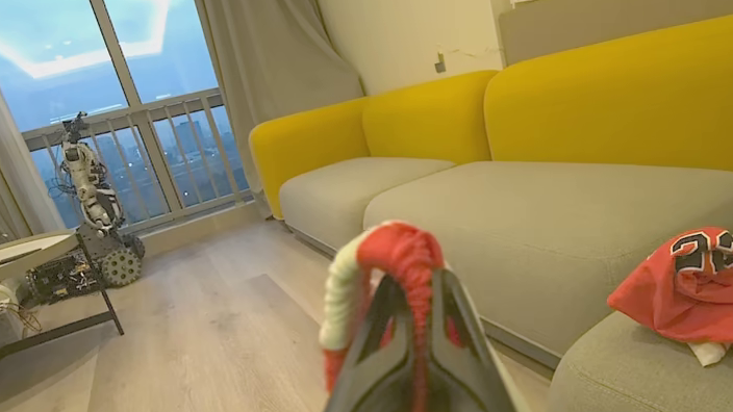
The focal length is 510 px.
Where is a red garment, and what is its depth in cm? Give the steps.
Position in the image: (698, 291)
Endpoints: (713, 341), (731, 234)
Apparent size = sqrt((731 - 713)**2 + (341 - 234)**2) = 109 px
Physical size ~ 11.0 cm
Depth = focal length * physical size / apparent size = 510 * 11.0 / 109 = 51.5 cm
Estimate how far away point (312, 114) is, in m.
2.948
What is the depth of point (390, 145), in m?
2.817
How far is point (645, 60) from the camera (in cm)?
131.4
